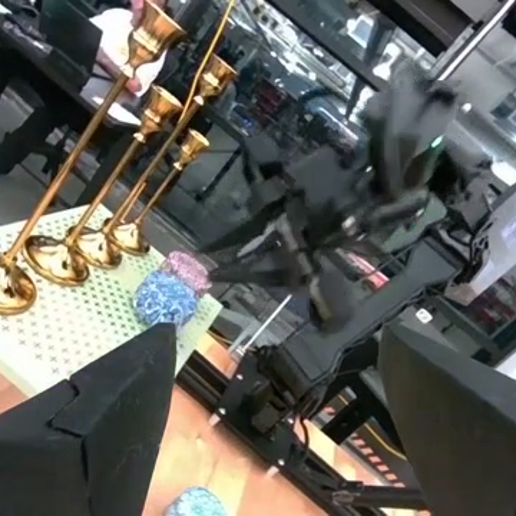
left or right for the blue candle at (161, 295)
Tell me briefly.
Looks like left.
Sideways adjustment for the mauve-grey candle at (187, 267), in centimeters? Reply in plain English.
6.6 centimeters left to line up with the mauve-grey candle at (187, 267).
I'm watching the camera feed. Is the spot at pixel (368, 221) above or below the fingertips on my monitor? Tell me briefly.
In the frame, the spot at pixel (368, 221) is above the fingertips.
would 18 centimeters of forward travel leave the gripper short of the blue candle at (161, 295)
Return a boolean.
True
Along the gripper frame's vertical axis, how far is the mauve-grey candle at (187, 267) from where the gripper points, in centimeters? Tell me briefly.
The gripper should go 13.4 centimeters down.
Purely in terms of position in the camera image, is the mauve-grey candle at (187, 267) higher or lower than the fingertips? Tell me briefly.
In the camera image, the mauve-grey candle at (187, 267) appears higher than the fingertips.
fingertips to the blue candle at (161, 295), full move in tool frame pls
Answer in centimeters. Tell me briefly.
Shift 8.4 centimeters left, 13.4 centimeters down and 32.8 centimeters forward.
